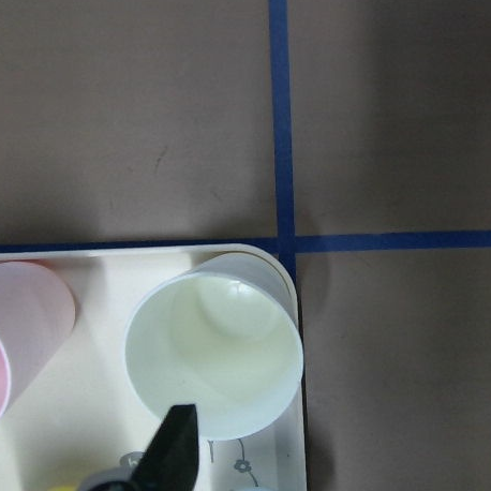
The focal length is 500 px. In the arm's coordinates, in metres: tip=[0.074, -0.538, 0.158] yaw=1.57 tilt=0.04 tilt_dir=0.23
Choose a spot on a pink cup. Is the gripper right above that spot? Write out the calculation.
Pink cup: pixel (20, 302)
Spot straight below the gripper: (336, 297)
Error right in the picture: about -0.154 m
Error up in the picture: about 0.016 m
Picture right, in the arm's axes = (cos(yaw), sin(yaw)) = (cos(1.57), sin(1.57)) = (0.001, 1.000)
Picture up, in the arm's axes = (-sin(yaw), cos(yaw)) = (-1.000, 0.001)
Move = error right * picture right + error up * picture up = -0.154 * (0.001, 1.000) + 0.016 * (-1.000, 0.001) = (-0.016, -0.154) m
New position = tip + move = (0.074, -0.538) + (-0.016, -0.154) = (0.058, -0.692) m
Distance to move = sqrt((-0.016)^2 + (-0.154)^2) = 0.155 m
Lined up (within 0.02 m)? 0.155 >= 0.02, so no
